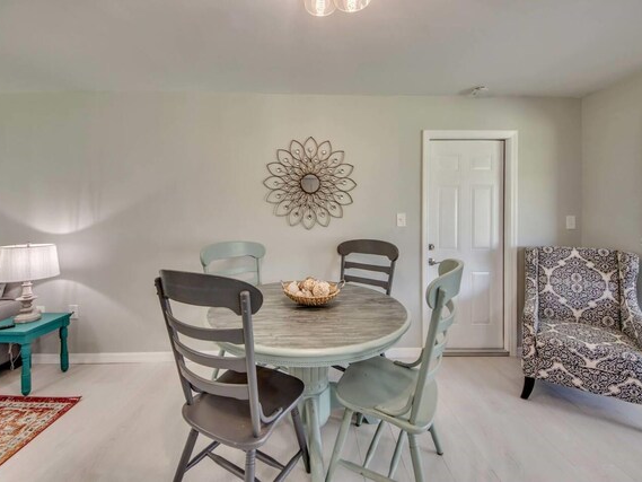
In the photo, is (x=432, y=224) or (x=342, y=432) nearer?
(x=342, y=432)

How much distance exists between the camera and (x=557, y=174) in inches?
103

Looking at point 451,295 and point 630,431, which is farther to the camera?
point 630,431

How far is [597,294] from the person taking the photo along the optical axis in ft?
7.16

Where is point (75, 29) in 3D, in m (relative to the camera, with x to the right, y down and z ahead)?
(-1.36, -1.16, 1.72)

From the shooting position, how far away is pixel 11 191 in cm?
254

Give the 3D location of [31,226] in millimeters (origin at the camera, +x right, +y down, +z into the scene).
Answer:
(-2359, -119, 2550)

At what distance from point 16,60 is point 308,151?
6.57ft

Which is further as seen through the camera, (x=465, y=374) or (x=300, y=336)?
(x=465, y=374)

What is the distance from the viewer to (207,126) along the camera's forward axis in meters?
2.55

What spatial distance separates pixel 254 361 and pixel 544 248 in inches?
94.9

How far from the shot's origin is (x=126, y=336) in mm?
2598

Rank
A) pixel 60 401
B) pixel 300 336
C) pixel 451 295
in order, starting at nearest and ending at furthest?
pixel 451 295, pixel 300 336, pixel 60 401

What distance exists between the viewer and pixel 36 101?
2526 millimetres

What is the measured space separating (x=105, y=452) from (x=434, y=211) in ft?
8.87

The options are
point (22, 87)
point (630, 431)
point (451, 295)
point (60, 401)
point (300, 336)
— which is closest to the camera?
point (451, 295)

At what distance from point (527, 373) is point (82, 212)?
11.5ft

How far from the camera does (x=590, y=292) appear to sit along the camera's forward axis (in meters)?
2.20

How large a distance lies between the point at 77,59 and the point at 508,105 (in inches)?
127

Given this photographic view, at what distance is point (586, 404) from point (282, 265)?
230 centimetres

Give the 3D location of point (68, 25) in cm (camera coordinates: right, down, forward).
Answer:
(-136, -116, 169)

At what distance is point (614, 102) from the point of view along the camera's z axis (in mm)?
2320

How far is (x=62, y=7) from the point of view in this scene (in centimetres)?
154
